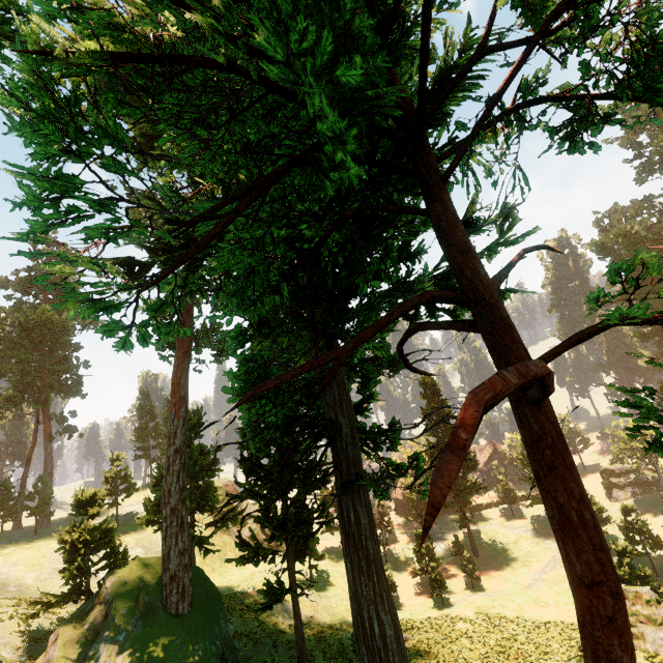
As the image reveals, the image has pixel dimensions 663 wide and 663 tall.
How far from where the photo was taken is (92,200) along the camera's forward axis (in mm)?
2188

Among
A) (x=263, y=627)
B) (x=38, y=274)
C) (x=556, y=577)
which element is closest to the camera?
(x=263, y=627)

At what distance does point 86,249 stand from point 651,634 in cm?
2928

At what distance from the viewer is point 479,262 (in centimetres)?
419

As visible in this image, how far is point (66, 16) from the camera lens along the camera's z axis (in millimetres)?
1353

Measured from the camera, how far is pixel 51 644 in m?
17.4

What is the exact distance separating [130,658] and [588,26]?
2654cm

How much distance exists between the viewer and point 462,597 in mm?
34406

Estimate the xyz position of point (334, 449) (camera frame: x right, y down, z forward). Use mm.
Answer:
(105, 4788, 13500)

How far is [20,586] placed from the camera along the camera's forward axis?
1117 inches

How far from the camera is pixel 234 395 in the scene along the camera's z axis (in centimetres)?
518

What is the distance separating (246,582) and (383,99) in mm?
43488

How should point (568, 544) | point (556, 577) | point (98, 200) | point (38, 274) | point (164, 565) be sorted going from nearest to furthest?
point (98, 200) → point (568, 544) → point (164, 565) → point (556, 577) → point (38, 274)

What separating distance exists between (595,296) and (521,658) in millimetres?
26968

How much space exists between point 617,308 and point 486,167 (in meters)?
4.71

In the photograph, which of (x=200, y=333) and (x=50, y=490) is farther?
(x=50, y=490)

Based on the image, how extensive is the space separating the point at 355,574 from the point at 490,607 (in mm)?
27739

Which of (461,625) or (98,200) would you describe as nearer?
(98,200)

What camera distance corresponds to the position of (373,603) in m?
11.5

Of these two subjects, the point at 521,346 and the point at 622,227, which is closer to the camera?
the point at 521,346

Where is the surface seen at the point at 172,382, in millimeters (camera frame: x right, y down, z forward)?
(-11707, 3775, 24406)

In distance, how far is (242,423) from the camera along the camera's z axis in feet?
60.5

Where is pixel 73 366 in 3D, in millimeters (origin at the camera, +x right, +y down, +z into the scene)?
(-39374, 5287, 50500)
